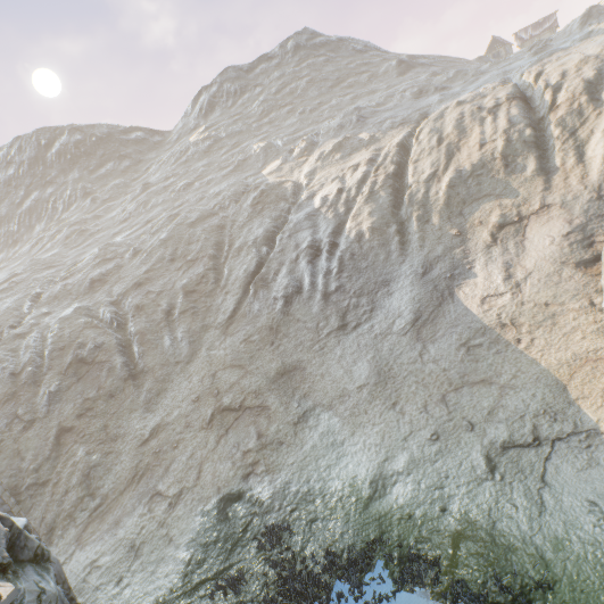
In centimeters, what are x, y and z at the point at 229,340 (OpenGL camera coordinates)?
(-488, -261, -2399)

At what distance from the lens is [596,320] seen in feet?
47.2

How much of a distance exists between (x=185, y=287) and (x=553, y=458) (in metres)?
27.0

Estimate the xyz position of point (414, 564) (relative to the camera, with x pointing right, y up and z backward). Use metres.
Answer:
(3.14, -7.37, -10.03)

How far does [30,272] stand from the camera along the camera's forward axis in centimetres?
4617

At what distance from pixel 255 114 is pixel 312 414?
77.4 m

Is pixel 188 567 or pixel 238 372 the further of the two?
pixel 238 372

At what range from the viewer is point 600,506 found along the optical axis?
950cm

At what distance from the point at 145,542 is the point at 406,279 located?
724 inches

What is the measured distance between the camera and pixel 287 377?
20016 mm

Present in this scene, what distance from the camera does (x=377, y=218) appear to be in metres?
26.8

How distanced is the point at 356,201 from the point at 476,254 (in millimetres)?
12549

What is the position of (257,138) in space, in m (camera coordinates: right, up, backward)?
(-8.12, 29.42, -66.60)

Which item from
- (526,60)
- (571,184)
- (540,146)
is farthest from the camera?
(526,60)

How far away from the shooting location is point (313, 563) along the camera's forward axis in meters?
11.1

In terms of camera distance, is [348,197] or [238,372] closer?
[238,372]

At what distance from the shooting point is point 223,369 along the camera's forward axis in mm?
21738

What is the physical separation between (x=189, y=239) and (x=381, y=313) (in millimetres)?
24764

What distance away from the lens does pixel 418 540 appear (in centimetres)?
1058

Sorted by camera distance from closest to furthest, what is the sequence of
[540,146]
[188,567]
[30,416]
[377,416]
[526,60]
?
[188,567], [377,416], [30,416], [540,146], [526,60]

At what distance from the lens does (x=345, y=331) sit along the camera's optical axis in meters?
21.0

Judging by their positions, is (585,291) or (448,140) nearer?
(585,291)

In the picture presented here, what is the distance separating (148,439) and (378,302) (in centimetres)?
1510
